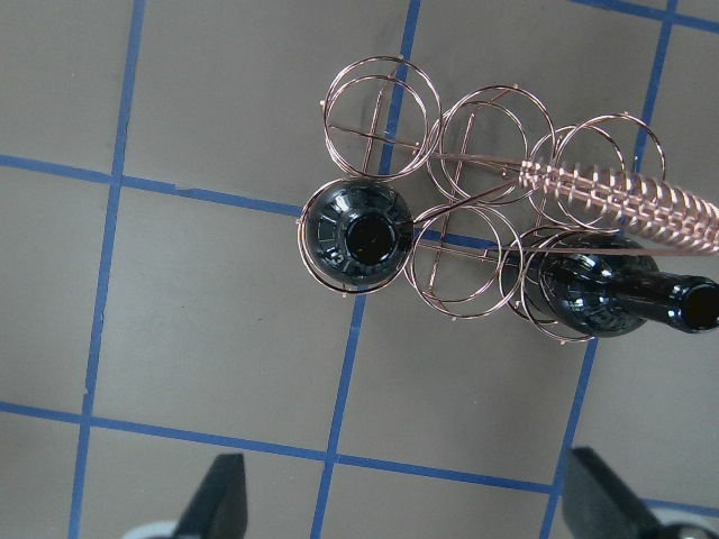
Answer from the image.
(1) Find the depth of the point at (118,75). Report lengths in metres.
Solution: About 0.470 m.
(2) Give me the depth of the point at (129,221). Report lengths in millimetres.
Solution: It's 487 mm away.
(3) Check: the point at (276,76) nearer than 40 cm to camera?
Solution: No
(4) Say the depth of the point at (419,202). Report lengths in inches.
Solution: Around 19.5 in.
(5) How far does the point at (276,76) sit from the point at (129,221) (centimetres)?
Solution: 19.3 cm
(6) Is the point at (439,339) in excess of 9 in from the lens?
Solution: Yes
